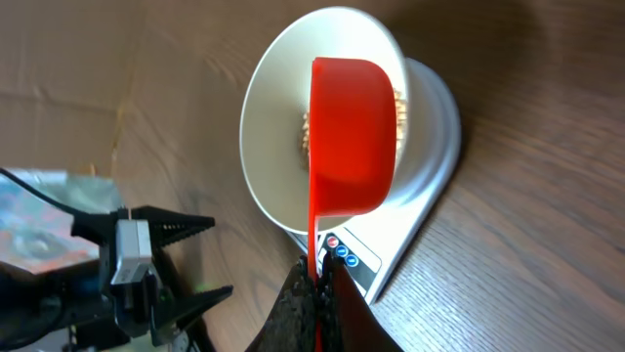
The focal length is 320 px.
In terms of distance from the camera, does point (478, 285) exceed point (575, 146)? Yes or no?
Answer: Yes.
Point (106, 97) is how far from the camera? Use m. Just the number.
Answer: 0.827
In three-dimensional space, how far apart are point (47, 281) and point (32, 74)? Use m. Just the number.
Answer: 0.676
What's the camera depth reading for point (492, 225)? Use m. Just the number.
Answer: 0.240
